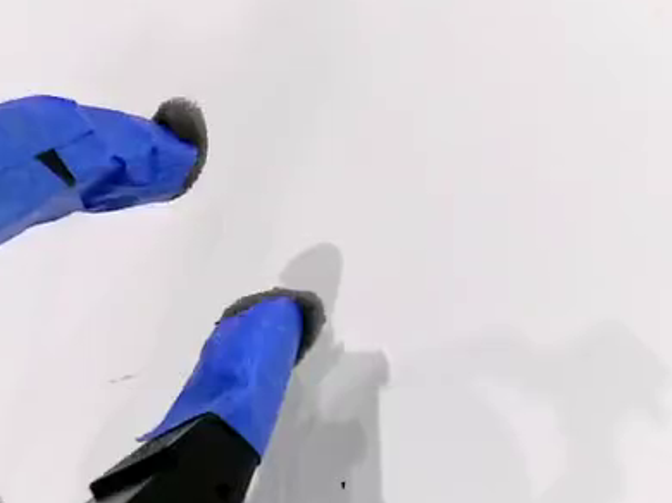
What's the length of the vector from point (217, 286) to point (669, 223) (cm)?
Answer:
about 11.9 centimetres
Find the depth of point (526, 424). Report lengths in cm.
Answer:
about 13.2 centimetres
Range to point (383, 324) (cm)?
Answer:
about 16.1 centimetres
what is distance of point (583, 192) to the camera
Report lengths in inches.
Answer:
about 5.4 inches
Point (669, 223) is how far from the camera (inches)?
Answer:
about 4.9 inches
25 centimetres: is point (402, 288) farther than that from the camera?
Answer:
no
